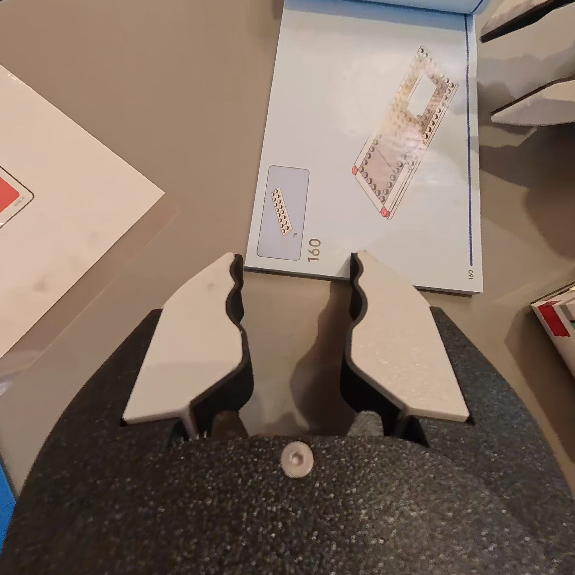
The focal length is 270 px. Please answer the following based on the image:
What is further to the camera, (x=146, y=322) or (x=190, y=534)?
(x=146, y=322)

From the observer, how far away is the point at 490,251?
0.149 m

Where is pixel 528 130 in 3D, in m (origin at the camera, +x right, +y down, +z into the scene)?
(0.152, -0.100, 0.161)

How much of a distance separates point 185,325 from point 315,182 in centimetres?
10.8

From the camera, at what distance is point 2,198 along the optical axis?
0.154 metres

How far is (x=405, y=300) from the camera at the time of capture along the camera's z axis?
0.093m

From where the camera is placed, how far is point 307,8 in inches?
6.63

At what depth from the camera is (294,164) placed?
15.3cm

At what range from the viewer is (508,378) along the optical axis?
0.140 meters

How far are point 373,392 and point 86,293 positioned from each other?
5.90 inches

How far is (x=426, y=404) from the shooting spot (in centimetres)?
6.3

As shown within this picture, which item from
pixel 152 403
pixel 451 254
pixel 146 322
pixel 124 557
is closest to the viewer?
pixel 124 557

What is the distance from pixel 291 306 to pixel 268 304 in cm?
1.2

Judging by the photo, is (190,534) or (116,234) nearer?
(190,534)

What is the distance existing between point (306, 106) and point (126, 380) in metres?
0.168

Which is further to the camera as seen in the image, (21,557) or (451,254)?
(451,254)

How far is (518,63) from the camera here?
0.168 metres

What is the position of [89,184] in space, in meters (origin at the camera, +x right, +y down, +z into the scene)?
(-0.111, -0.059, 0.155)

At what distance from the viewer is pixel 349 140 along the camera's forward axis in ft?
0.510

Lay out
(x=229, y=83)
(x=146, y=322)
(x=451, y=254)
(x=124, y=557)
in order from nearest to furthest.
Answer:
1. (x=124, y=557)
2. (x=146, y=322)
3. (x=451, y=254)
4. (x=229, y=83)

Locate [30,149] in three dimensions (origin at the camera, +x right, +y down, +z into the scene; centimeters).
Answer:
(-14.7, -7.9, 15.8)

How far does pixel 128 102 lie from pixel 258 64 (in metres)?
0.083

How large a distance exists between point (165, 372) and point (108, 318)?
0.309 feet
